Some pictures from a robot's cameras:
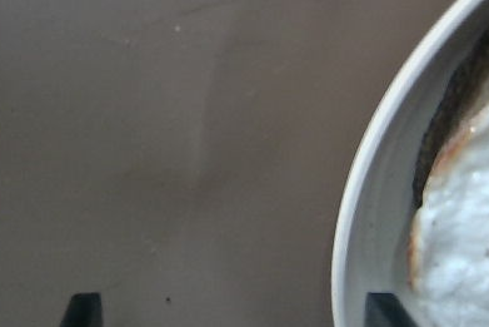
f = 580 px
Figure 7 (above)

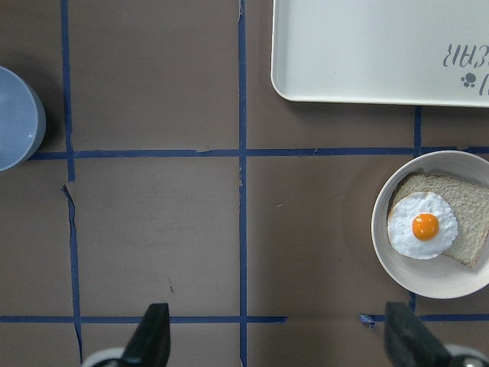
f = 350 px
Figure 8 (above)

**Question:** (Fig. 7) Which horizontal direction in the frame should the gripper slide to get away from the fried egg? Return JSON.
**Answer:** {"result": "left"}

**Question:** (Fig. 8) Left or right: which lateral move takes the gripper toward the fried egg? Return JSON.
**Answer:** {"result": "right"}

